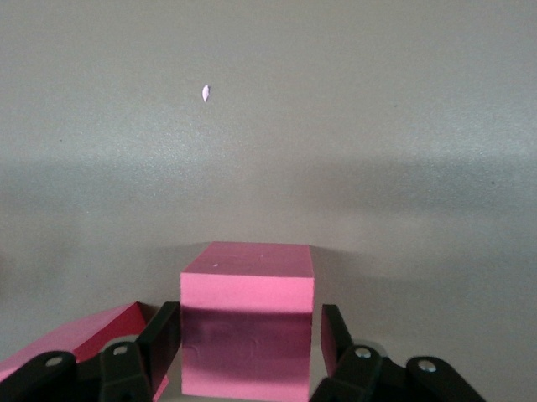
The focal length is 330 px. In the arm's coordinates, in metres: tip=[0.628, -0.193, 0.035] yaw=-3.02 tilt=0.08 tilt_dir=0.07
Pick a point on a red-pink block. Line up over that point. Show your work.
Red-pink block: pixel (247, 322)
Where the gripper would land: (250, 327)
Gap right in the image: about 0.001 m
Gap up in the image: about 0.011 m
Image right, in the arm's axes = (cos(yaw), sin(yaw)) = (cos(-3.02), sin(-3.02)) = (-0.993, -0.121)
Image up, in the arm's axes = (-sin(yaw), cos(yaw)) = (0.121, -0.993)
Move = gap right * image right + gap up * image up = 0.001 * (-0.993, -0.121) + 0.011 * (0.121, -0.993) = (0.000, -0.011) m
Goal = tip + move = (0.628, -0.193) + (0.000, -0.011) = (0.628, -0.204) m
Distance to move = sqrt(0.000^2 + (-0.011)^2) = 0.011 m
Lined up before moving (within 0.02 m)? 0.011 < 0.02, so yes
